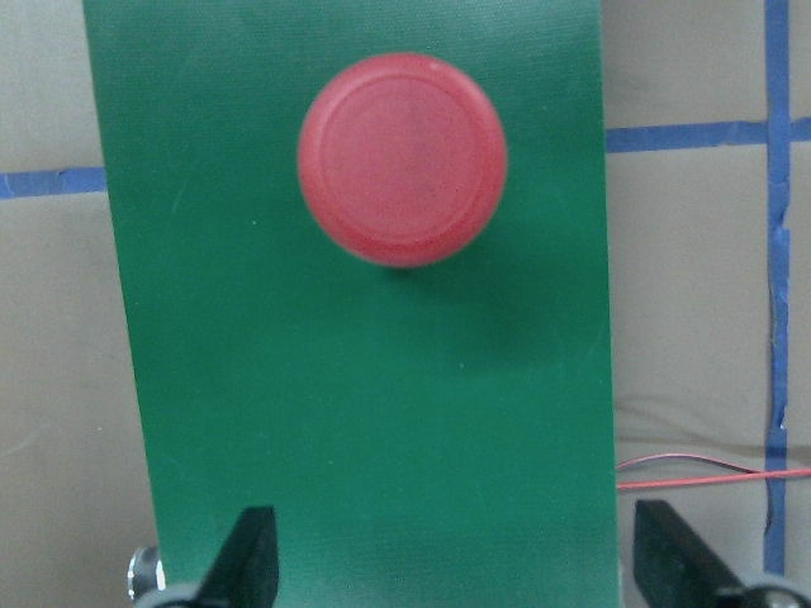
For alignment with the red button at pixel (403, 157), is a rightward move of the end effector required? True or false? false
